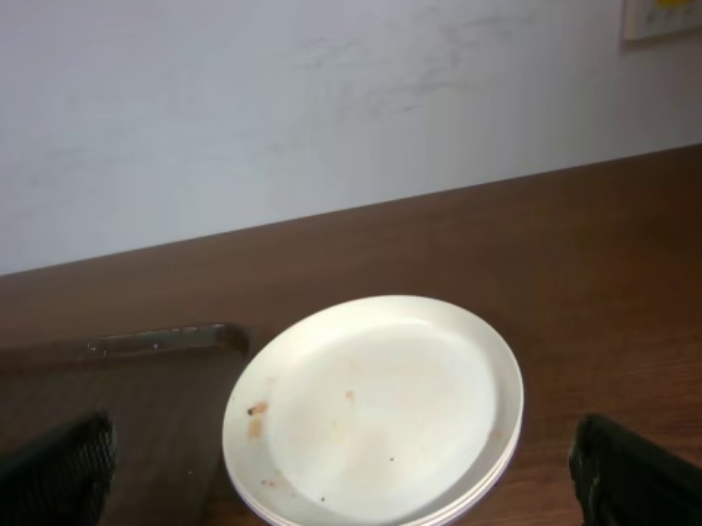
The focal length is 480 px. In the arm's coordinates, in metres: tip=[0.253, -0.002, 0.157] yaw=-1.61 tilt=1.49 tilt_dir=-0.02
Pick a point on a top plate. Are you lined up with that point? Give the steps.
Top plate: at (375, 409)
Where the gripper would land, going straight down: below the image
Error right in the image ≈ -0.011 m
Error up in the image ≈ 0.155 m
Image right, in the arm's axes = (cos(yaw), sin(yaw)) = (cos(-1.61), sin(-1.61)) = (-0.039, -0.999)
Image up, in the arm's axes = (-sin(yaw), cos(yaw)) = (0.999, -0.039)
Move = error right × image right + error up × image up = -0.011 × (-0.039, -0.999) + 0.155 × (0.999, -0.039) = (0.155, 0.005) m
New position = tip + move = (0.253, -0.002) + (0.155, 0.005) = (0.408, 0.003) m
Distance to move = √(0.155² + 0.005²) = 0.155 m
Lined up (within 0.02 m)? 0.155 ≥ 0.02, so no
